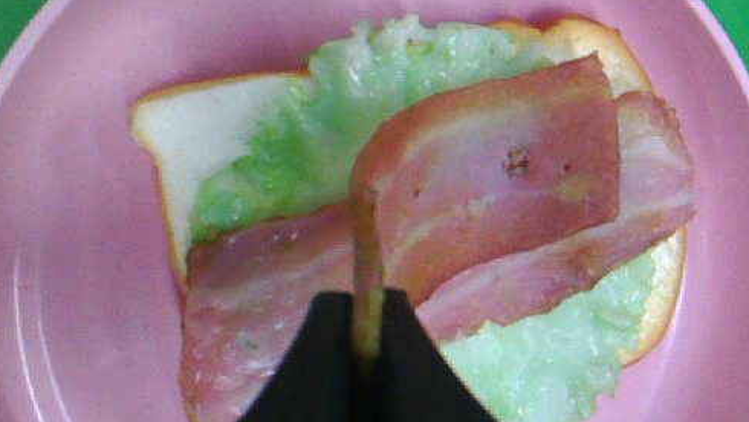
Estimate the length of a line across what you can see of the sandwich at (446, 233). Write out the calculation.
Physical span: about 13.4 cm
Edges: (167, 231), (684, 236)
Apparent span = sqrt((684 - 167)^2 + (236 - 231)^2) = 517 px
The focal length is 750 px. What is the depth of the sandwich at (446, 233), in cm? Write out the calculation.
Distance from the camera = focal length * physical span / apparent span = 750 * 13.4 / 517 = 19.4 cm
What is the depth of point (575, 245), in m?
0.19
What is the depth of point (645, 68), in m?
0.20
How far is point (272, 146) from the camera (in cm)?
17.4
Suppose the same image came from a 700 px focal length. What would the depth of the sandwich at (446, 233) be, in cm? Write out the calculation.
Distance from the camera = focal length * physical span / apparent span = 700 * 13.4 / 517 = 18.1 cm
